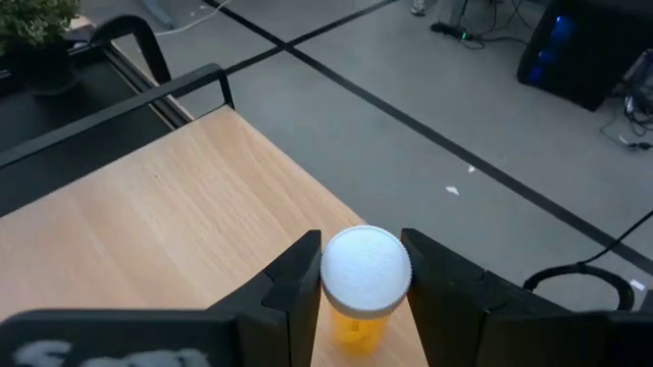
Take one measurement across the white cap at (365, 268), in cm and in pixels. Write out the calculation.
Actual span ≈ 2.7 cm
Endpoints: (365, 225), (365, 318)
Span in the image = 318 − 225 = 93 px
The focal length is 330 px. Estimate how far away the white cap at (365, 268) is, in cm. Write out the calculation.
Distance from the camera = focal length × actual span / span in the image = 330 × 2.7 / 93 = 9.6 cm
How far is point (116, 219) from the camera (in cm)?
18.2
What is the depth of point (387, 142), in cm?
165.5
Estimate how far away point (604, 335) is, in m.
0.035
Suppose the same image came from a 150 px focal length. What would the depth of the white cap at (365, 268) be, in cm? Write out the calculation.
Distance from the camera = focal length × actual span / span in the image = 150 × 2.7 / 93 = 4.4 cm
